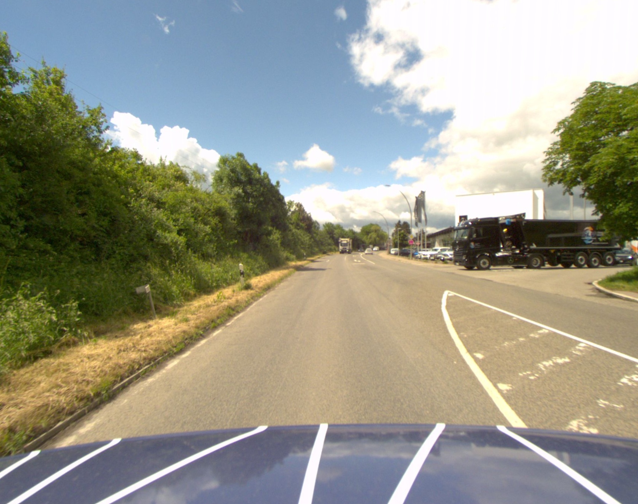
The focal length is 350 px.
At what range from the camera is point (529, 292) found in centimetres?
1256

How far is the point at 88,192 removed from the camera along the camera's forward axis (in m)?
10.4

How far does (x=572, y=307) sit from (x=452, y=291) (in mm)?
3906

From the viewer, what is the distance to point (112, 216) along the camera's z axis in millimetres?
11046

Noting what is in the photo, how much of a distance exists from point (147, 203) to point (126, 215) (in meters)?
2.92

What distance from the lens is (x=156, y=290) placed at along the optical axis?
947cm

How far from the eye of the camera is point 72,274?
9464 millimetres

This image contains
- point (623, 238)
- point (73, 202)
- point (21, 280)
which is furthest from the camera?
point (623, 238)

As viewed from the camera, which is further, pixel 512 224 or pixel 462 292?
pixel 512 224

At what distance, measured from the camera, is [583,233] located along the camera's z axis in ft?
82.7

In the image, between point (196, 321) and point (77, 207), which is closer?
point (196, 321)

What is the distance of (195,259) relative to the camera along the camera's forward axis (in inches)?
598

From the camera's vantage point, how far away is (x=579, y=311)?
9.01 m

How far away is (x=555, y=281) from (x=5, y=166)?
20900mm

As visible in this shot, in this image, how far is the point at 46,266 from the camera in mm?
8660

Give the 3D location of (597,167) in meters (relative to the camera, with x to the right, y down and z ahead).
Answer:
(10.72, -3.23, 13.08)

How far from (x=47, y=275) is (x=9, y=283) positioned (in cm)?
125

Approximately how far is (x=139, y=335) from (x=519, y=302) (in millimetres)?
10090

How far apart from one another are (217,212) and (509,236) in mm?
20610

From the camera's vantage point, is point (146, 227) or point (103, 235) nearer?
point (103, 235)

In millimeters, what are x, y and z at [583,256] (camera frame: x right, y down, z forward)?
(19380, 325, 24984)

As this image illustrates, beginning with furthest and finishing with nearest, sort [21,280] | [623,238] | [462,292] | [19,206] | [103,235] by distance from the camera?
1. [623,238]
2. [462,292]
3. [103,235]
4. [19,206]
5. [21,280]

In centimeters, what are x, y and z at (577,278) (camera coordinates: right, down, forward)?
(1355, 141, 1790)
